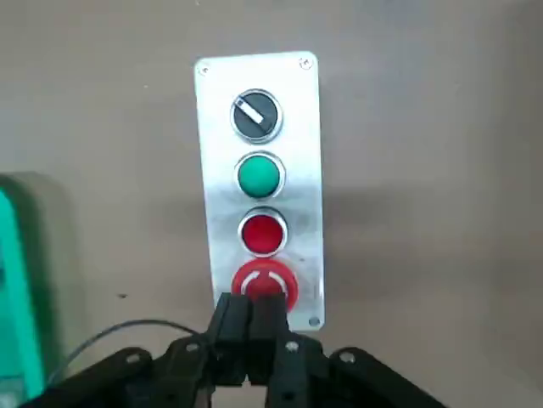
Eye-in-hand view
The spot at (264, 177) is 0.08 metres above the table.
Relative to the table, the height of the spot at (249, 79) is 0.07 metres.
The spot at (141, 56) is 0.00 metres above the table.
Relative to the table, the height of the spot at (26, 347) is 0.03 metres.
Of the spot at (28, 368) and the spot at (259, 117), the spot at (259, 117) is higher.
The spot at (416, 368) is 0.00 metres above the table.
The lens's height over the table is 0.26 metres.
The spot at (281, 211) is 0.07 metres above the table.
